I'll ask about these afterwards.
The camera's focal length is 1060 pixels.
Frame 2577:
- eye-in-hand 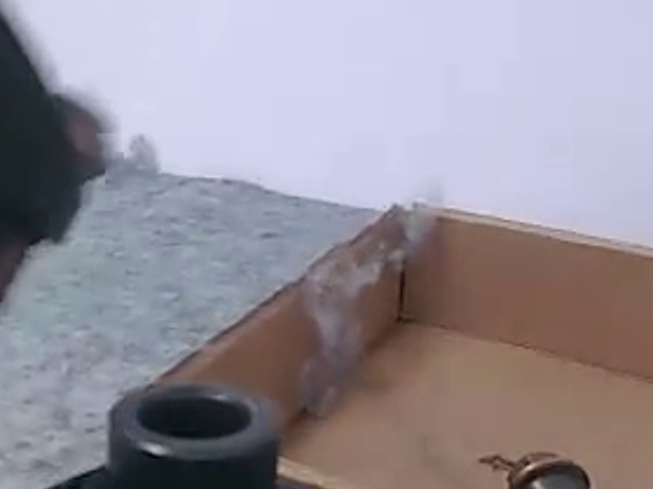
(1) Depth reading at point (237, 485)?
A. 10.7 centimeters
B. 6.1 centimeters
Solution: A.
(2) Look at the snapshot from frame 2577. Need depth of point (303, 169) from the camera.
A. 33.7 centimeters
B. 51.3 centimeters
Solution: B.
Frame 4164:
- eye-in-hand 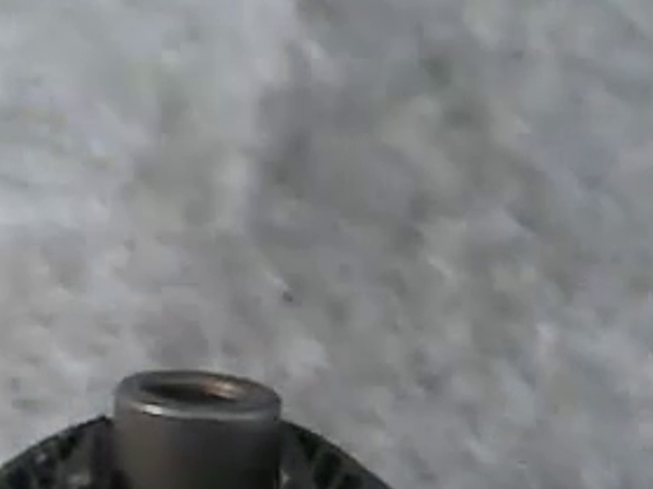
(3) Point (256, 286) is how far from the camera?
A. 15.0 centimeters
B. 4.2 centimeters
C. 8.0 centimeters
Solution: A.
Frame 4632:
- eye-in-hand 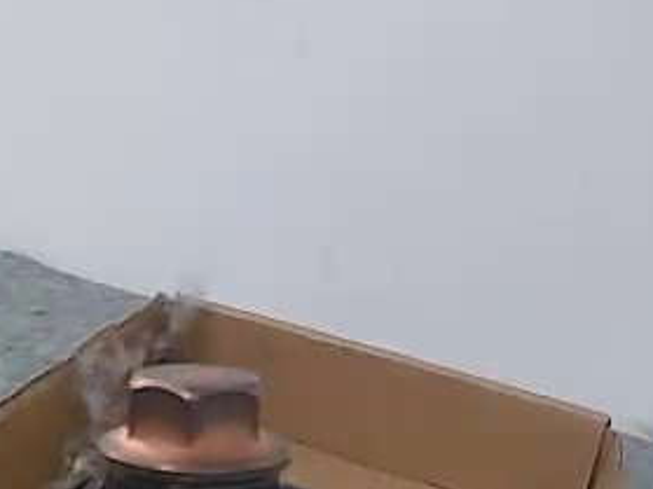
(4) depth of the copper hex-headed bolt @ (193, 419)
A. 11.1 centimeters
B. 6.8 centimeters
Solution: A.
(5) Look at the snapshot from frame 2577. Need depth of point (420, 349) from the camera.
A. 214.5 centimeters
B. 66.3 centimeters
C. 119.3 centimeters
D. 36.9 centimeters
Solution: D.
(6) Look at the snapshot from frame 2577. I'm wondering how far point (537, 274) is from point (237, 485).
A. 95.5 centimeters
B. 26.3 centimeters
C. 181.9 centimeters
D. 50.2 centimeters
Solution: B.
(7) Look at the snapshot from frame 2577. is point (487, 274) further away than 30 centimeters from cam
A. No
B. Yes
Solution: B.
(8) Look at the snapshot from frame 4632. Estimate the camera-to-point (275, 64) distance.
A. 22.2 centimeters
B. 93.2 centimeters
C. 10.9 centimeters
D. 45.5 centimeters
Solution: D.
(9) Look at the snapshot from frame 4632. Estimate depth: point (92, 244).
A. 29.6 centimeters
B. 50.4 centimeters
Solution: B.
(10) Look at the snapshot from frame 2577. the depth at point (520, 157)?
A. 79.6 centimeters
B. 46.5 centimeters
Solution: B.
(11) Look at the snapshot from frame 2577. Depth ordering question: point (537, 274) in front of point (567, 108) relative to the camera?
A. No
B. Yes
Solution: B.
